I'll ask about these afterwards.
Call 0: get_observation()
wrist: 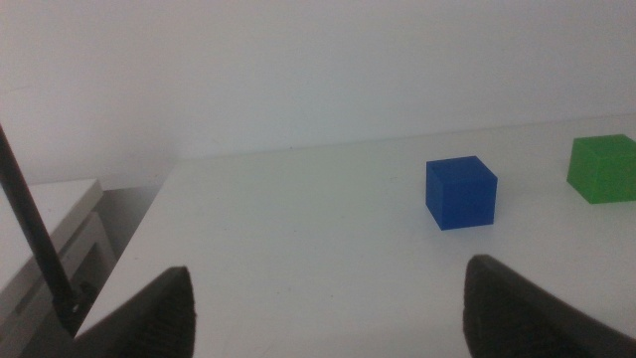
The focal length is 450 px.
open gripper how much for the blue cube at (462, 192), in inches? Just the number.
2.7
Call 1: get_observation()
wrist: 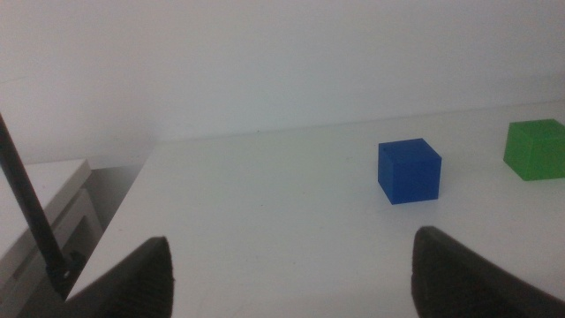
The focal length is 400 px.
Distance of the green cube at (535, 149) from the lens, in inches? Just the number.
17.2
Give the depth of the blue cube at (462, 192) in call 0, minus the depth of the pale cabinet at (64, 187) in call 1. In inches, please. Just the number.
-5.3
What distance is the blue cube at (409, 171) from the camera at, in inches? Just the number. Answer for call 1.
16.5
